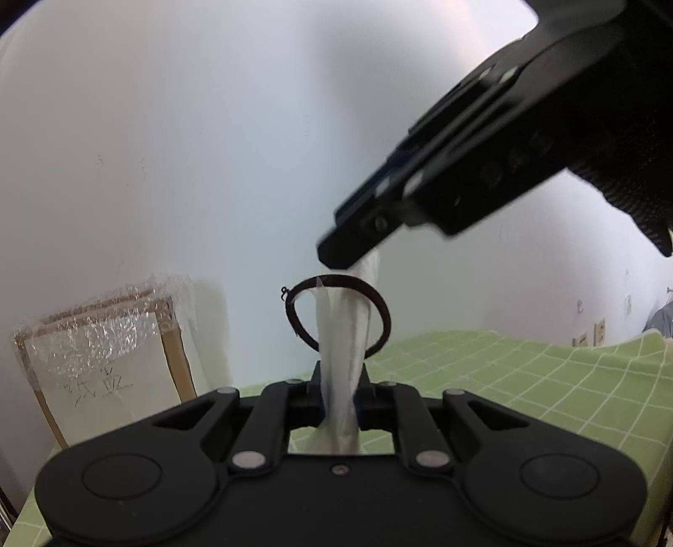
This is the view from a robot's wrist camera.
Locate the rolled white shopping bag and estimate the distance from the camera (centimeters). <343, 357>, 11.3 centimetres
